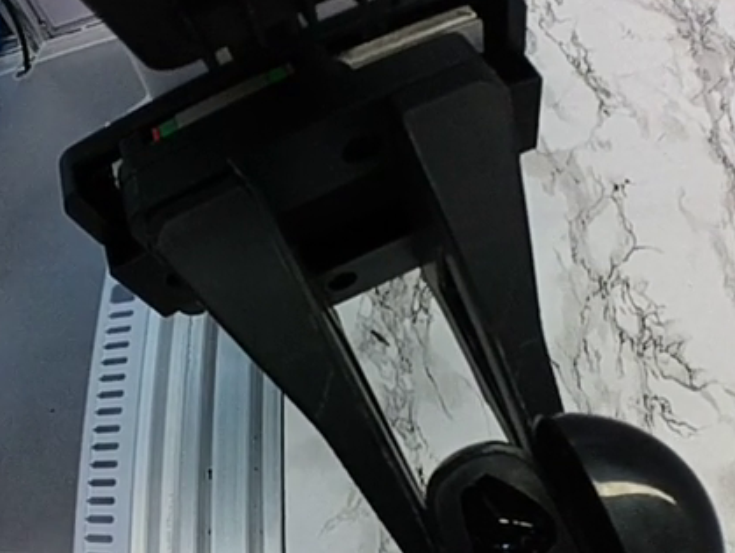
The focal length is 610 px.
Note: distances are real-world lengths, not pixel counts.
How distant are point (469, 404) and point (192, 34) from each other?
0.886 feet

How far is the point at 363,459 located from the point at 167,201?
0.055 m

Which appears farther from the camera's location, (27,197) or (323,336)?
(27,197)

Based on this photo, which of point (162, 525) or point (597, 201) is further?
point (597, 201)

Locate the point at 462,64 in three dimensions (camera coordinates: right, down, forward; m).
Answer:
(0.016, -0.037, 0.101)

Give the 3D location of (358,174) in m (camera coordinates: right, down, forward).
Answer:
(-0.002, -0.020, 0.116)

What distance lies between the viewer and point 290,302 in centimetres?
9.6

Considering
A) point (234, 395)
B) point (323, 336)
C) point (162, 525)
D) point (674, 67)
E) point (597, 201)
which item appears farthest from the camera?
point (674, 67)

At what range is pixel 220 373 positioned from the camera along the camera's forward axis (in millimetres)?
340

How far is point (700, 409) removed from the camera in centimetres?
29.0

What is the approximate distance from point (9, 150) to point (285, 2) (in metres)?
0.520

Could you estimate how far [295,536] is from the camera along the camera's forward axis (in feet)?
0.938

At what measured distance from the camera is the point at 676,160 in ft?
1.235

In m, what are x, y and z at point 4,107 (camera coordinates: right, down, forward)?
(-0.361, -0.173, 0.516)

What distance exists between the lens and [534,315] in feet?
0.312

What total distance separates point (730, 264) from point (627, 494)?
0.324 metres

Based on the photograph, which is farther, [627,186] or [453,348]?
[627,186]

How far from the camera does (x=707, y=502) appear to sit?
2.92 inches

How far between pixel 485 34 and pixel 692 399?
0.851 ft

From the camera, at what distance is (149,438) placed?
0.325 m

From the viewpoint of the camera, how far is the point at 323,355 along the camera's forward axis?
95 millimetres

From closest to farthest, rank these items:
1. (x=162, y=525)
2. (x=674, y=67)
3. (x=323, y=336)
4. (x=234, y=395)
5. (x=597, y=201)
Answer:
(x=323, y=336)
(x=162, y=525)
(x=234, y=395)
(x=597, y=201)
(x=674, y=67)

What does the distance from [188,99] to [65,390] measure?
0.997ft
